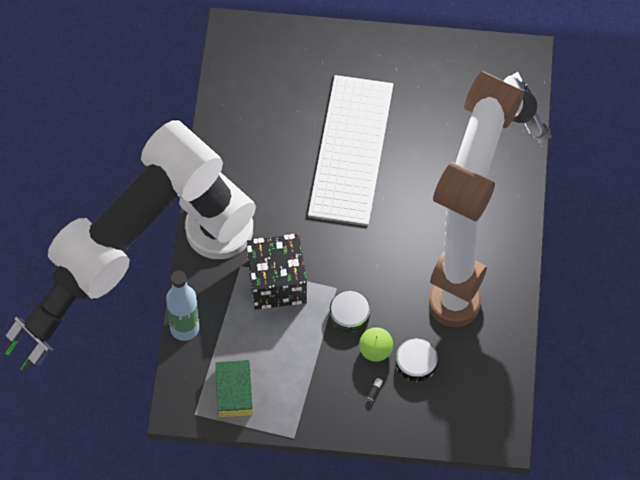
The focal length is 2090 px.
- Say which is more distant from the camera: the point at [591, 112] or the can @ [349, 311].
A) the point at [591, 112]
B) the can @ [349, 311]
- A) the point at [591, 112]
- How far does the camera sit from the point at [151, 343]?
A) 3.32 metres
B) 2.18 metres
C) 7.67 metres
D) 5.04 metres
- D) 5.04 metres
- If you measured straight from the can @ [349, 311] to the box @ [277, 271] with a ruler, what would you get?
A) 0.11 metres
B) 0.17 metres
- B) 0.17 metres
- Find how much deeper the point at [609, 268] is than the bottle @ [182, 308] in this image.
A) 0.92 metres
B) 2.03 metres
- A) 0.92 metres
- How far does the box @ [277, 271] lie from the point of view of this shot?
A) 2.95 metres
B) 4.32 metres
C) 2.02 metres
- B) 4.32 metres
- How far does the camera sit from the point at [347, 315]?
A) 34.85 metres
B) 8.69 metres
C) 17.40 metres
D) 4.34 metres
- D) 4.34 metres
